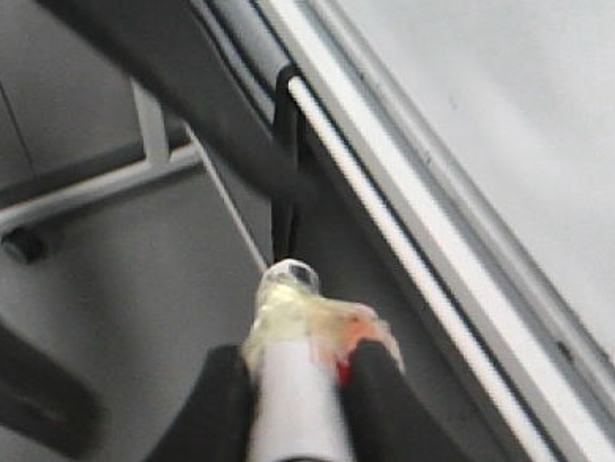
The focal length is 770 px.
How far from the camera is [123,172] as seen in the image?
4.098 ft

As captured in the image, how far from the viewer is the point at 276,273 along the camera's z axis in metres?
0.17

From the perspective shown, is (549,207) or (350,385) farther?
(549,207)

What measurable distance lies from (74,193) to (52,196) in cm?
3.4

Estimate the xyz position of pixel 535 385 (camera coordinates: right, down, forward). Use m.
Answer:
(0.100, 0.068, 0.347)

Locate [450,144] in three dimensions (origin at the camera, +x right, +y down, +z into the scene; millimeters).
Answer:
(63, -39, 342)

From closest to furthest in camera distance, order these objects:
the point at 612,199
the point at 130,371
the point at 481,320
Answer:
the point at 612,199 → the point at 481,320 → the point at 130,371

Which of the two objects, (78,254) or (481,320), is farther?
(78,254)

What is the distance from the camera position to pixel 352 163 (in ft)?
1.53

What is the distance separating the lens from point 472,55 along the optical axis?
29.9cm

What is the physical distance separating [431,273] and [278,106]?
18.4cm

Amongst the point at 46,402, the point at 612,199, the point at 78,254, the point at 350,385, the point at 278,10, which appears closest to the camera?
the point at 350,385

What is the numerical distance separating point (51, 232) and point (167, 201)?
0.19 m

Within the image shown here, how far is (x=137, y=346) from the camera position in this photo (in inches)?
45.61

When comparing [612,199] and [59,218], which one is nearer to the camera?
[612,199]

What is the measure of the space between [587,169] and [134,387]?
0.96 metres

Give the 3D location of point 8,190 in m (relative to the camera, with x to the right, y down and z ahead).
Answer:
(-0.459, -0.063, 1.185)

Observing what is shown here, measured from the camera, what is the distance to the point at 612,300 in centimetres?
27.9

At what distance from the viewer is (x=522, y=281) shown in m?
0.32

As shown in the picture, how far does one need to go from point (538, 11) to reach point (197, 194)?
1080mm

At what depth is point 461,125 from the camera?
327mm

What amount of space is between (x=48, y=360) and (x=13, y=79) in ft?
3.09

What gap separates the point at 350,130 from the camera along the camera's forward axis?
43.0cm
